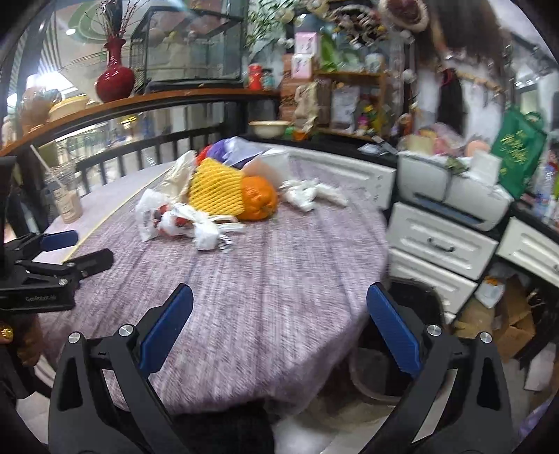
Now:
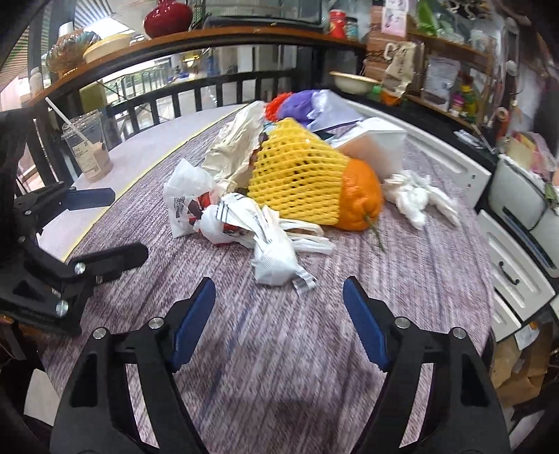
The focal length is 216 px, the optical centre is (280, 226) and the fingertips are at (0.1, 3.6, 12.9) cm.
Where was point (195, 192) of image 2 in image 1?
[157, 205]
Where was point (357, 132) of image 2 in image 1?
[254, 159]
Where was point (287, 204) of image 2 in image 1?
[211, 207]
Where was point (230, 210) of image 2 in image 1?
[178, 211]
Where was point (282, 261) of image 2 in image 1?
[210, 231]
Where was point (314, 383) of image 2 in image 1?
[240, 293]
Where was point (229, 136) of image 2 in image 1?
[174, 172]
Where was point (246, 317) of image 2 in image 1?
[193, 269]
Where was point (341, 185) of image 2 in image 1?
[242, 190]
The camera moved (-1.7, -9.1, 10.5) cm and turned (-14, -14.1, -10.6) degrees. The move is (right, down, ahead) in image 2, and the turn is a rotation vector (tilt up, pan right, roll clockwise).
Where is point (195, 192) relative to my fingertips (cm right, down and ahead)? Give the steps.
In image 1: (157, 205)
Lens distortion: too large to triangulate
Estimated depth ≈ 17.3 cm
Right of the camera ≈ -7.3 cm
Down from the camera ≈ -2.9 cm
Offset = (right, down, depth) - fingertips = (-7.3, -2.9, 17.3) - (0.1, 3.6, 12.9) = (-7.4, -6.5, 4.4) cm
Is that point where the fingertips would close? no
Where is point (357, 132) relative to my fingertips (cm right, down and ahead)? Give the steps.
In image 1: (254, 159)
Lens distortion: too large to triangulate
Estimated depth ≈ 19.5 cm
Right of the camera ≈ 7.8 cm
Down from the camera ≈ -9.6 cm
Offset = (right, down, depth) - fingertips = (7.8, -9.6, 19.5) - (0.1, 3.6, 12.9) = (7.7, -13.2, 6.6) cm
Is that point where the fingertips would close? no
